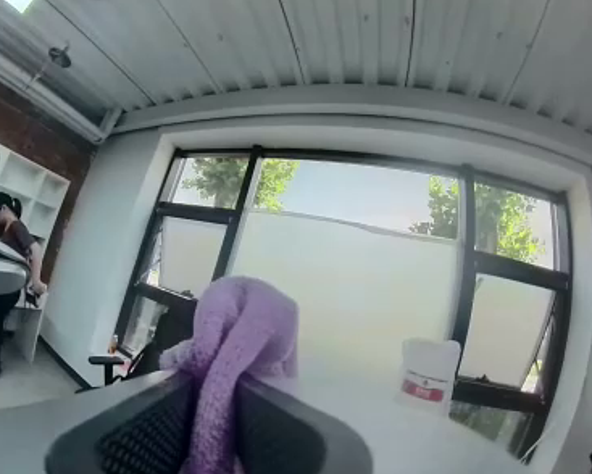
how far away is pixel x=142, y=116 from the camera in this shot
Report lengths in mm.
1988 mm.
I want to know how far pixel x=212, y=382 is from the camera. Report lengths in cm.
8.8 cm.
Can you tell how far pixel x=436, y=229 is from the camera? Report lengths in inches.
69.9 in.
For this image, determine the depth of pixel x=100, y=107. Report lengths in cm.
195.2 cm.
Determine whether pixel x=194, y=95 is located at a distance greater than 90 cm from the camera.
Yes.
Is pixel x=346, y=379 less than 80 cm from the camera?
No.
